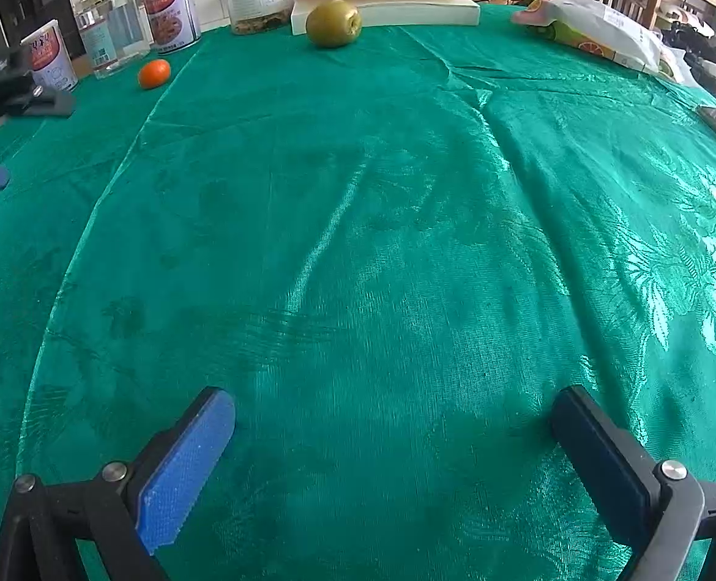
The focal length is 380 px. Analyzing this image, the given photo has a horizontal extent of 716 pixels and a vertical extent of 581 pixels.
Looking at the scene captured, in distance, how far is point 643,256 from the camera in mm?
134

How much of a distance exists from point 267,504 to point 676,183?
26.3 centimetres

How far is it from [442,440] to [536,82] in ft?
0.87

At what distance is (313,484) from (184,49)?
48.0cm

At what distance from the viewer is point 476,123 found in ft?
0.65

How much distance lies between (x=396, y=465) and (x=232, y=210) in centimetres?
13.1

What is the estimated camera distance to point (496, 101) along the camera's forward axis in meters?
0.21

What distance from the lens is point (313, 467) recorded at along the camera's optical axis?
4.03 inches

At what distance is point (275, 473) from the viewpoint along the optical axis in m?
0.10

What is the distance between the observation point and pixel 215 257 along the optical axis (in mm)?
153

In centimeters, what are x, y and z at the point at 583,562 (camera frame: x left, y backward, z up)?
(-6.4, -7.4, -8.2)

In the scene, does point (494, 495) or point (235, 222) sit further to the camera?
point (235, 222)

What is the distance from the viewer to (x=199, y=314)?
0.448 feet

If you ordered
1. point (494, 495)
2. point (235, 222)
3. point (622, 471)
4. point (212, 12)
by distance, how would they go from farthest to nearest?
point (212, 12) > point (235, 222) > point (494, 495) > point (622, 471)

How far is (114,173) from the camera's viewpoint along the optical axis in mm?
205

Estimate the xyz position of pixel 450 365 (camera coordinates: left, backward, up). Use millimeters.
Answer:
(-29, -117, -24)

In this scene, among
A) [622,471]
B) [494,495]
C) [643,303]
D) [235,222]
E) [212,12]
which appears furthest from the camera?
[212,12]

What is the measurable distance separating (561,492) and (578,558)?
0.077ft

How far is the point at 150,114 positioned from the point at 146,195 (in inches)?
4.83

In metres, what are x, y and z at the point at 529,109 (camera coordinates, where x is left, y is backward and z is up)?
(-0.110, -0.207, 0.119)

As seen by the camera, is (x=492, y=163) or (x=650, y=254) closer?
(x=650, y=254)

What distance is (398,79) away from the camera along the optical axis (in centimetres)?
23.8

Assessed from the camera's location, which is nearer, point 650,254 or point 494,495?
point 494,495
